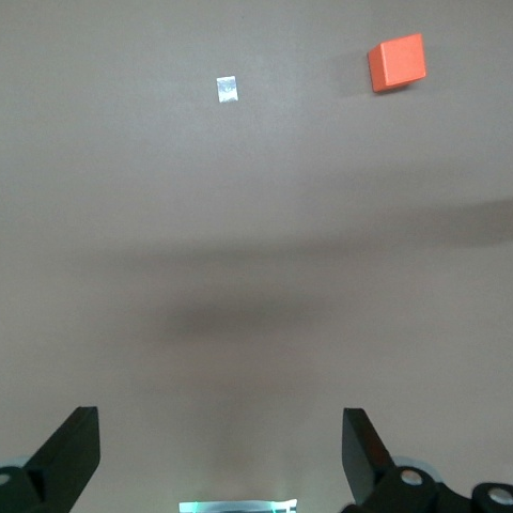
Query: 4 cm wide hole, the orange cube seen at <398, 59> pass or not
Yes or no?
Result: no
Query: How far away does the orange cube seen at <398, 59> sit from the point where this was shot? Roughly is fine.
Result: 48 cm
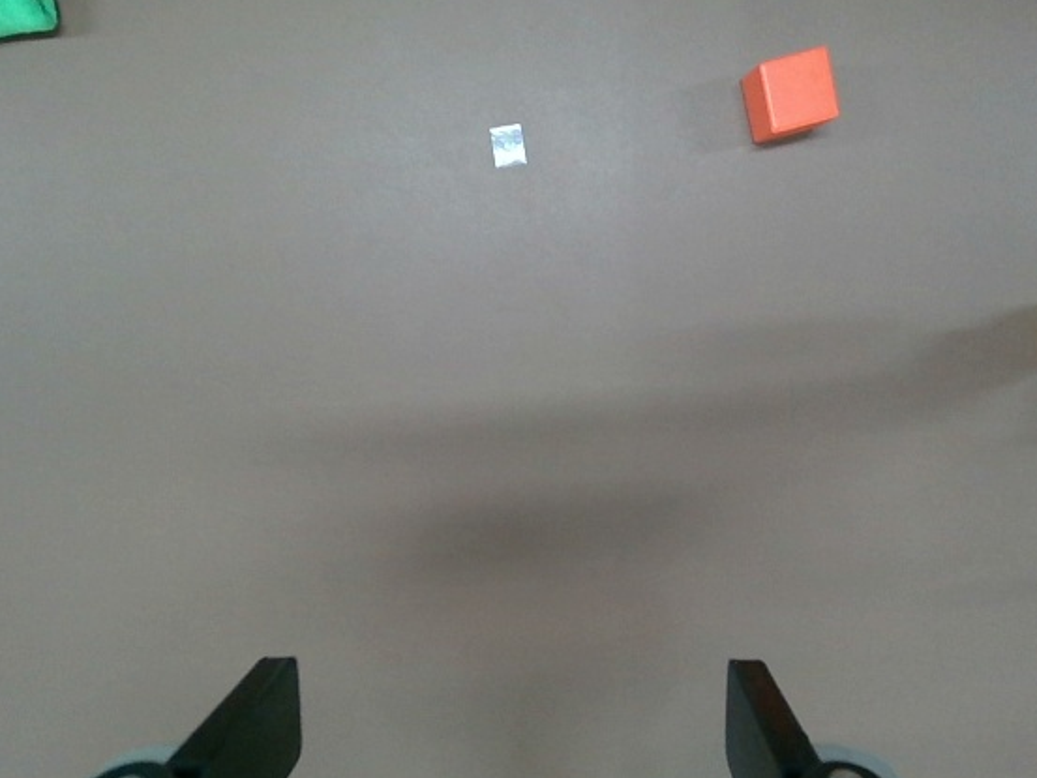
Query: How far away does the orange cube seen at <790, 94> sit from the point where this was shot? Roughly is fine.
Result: 51 cm
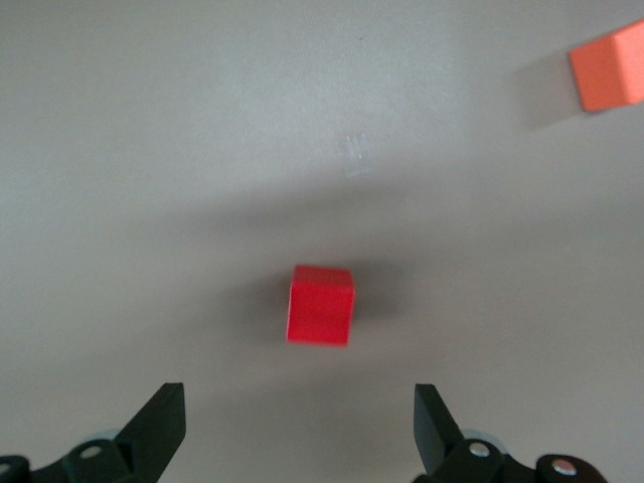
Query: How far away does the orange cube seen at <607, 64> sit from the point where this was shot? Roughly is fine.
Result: 27 cm
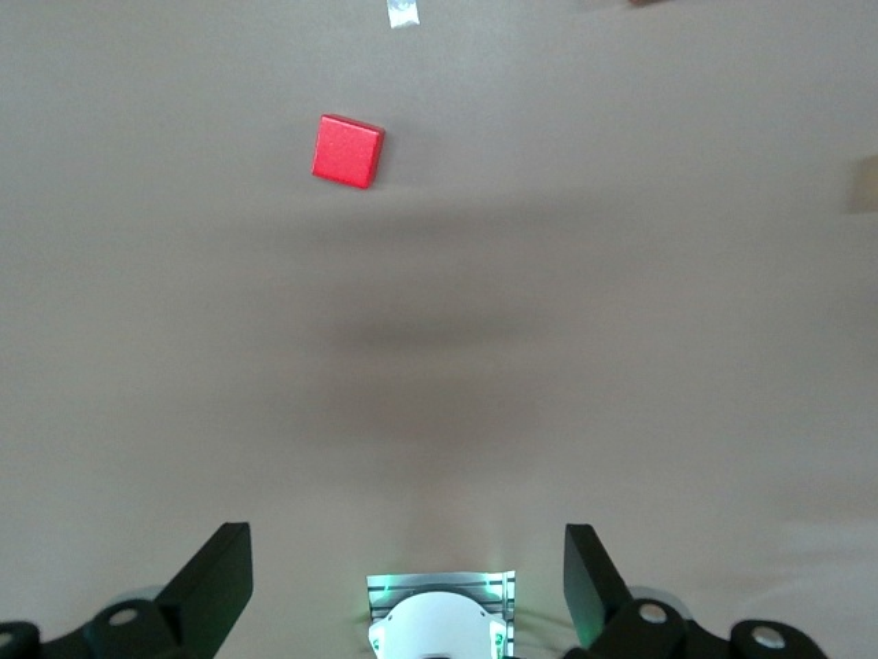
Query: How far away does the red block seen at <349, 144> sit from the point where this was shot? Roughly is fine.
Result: 44 cm
